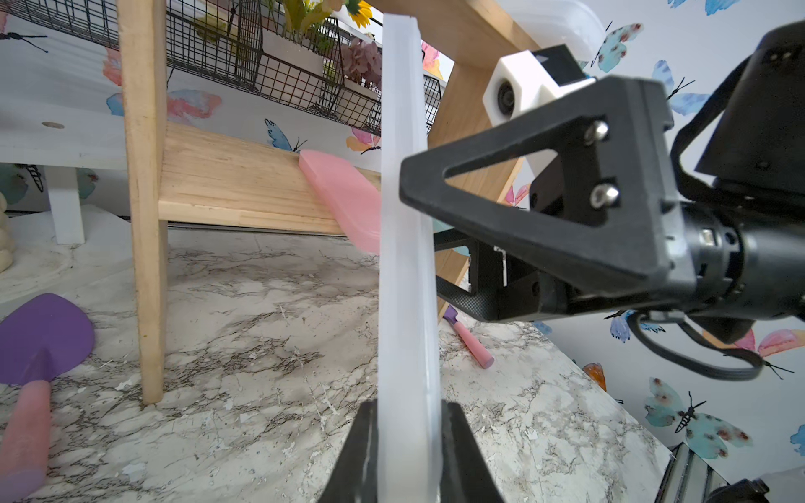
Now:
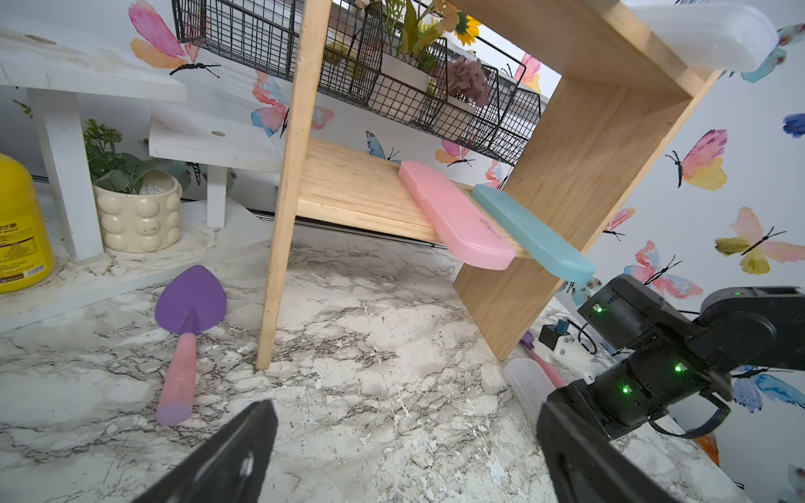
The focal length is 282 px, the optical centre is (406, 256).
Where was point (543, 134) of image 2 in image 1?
[443, 119]
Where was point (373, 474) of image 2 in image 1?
[300, 483]
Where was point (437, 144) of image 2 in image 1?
[347, 131]
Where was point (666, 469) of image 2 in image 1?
[568, 403]
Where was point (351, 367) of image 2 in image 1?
[269, 377]
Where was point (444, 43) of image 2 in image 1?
[335, 23]
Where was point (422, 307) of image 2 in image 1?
[346, 300]
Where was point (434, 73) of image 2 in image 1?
[330, 55]
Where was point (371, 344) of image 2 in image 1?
[291, 348]
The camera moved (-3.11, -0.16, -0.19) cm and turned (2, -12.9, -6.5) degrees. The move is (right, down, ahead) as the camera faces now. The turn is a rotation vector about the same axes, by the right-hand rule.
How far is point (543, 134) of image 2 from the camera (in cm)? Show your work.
In image 1: (443, 119)
Lens distortion: small, but non-square pixels can throw off triangulation
Depth by eye ≈ 47.8 cm
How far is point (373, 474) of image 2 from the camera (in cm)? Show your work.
In image 1: (300, 483)
Lens distortion: small, but non-square pixels can throw off triangulation
Depth by eye ≈ 28.9 cm
